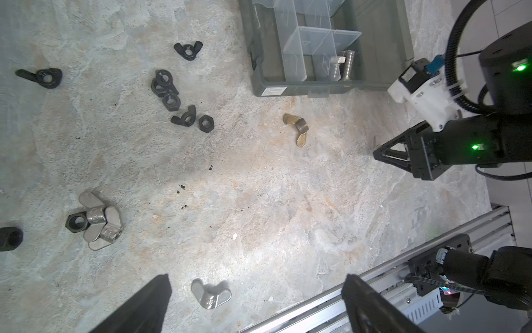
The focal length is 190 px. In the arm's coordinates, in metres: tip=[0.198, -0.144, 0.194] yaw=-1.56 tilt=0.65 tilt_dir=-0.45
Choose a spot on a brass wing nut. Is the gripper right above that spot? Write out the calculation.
Brass wing nut: at (291, 119)
Spot straight below the gripper: (214, 227)
Error right in the picture ≈ 0.128 m
Error up in the picture ≈ 0.166 m
Picture right, in the arm's axes = (cos(yaw), sin(yaw)) = (cos(-1.56), sin(-1.56)) = (0.011, -1.000)
Picture up, in the arm's axes = (-sin(yaw), cos(yaw)) = (1.000, 0.011)
Move = error right × picture right + error up × picture up = 0.128 × (0.011, -1.000) + 0.166 × (1.000, 0.011) = (0.167, -0.126) m
New position = tip + move = (0.198, -0.144) + (0.167, -0.126) = (0.365, -0.270) m
Distance to move = √(0.167² + (-0.126)²) = 0.209 m
Lined up (within 0.02 m)? 0.209 ≥ 0.02, so no
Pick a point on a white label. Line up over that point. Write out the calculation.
White label: at (274, 90)
Spot straight below the gripper: (214, 227)
Error right in the picture ≈ 0.088 m
Error up in the picture ≈ 0.198 m
Picture right, in the arm's axes = (cos(yaw), sin(yaw)) = (cos(-1.56), sin(-1.56)) = (0.011, -1.000)
Picture up, in the arm's axes = (-sin(yaw), cos(yaw)) = (1.000, 0.011)
Move = error right × picture right + error up × picture up = 0.088 × (0.011, -1.000) + 0.198 × (1.000, 0.011) = (0.199, -0.086) m
New position = tip + move = (0.198, -0.144) + (0.199, -0.086) = (0.397, -0.230) m
Distance to move = √(0.199² + (-0.086)²) = 0.217 m
Lined up before moving (within 0.02 m)? 0.217 ≥ 0.02, so no
